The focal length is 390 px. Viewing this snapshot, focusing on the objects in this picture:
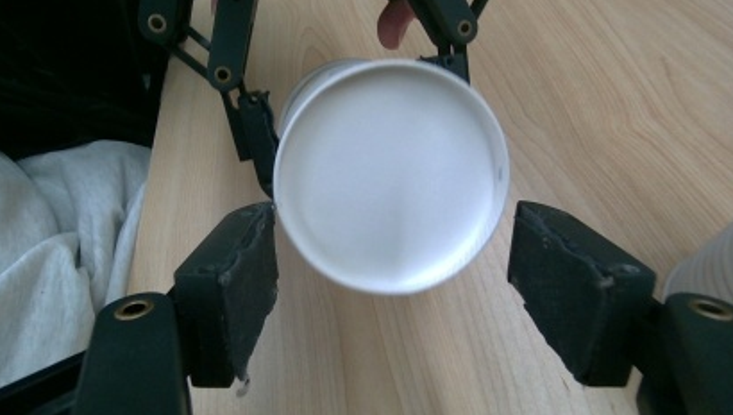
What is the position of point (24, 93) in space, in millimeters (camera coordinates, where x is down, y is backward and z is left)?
(-72, -243, 218)

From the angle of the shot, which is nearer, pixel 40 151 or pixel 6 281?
pixel 6 281

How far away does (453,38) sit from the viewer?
139 millimetres

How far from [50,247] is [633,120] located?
0.34 m

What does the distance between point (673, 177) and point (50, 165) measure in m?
0.40

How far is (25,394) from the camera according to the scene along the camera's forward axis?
59 millimetres

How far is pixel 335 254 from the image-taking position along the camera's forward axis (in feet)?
0.39

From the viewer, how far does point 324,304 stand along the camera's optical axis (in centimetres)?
19.9

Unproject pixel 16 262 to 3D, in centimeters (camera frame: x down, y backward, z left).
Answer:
(2.8, -19.4, 17.7)

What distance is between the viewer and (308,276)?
0.21 m

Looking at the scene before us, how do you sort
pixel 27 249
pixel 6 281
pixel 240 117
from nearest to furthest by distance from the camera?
pixel 240 117, pixel 6 281, pixel 27 249

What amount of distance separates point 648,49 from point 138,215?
35.8 centimetres

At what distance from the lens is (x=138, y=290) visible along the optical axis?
0.22 m

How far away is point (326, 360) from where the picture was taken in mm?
184

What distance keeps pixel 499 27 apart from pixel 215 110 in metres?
0.23

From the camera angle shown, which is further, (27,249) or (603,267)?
(27,249)

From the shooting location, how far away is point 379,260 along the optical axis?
0.12m

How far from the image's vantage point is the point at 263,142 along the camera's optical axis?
5.17 inches

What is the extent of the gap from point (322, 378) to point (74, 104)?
268 millimetres

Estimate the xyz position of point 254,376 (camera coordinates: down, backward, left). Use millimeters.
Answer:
(81, -184, 53)

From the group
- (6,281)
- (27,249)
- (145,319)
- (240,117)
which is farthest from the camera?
(27,249)

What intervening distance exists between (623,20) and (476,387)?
277 millimetres

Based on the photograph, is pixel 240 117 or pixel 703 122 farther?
pixel 703 122
